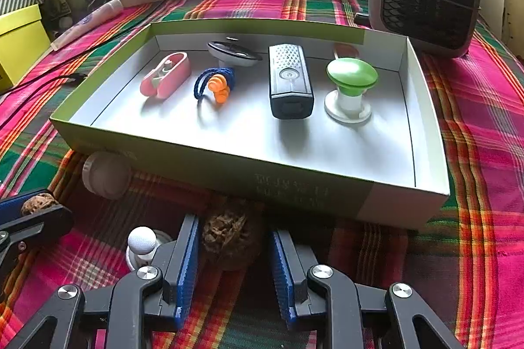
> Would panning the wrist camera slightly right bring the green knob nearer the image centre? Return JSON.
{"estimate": "yes"}
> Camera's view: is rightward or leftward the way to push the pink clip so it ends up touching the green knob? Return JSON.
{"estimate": "rightward"}
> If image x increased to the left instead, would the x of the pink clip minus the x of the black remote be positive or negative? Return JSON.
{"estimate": "positive"}
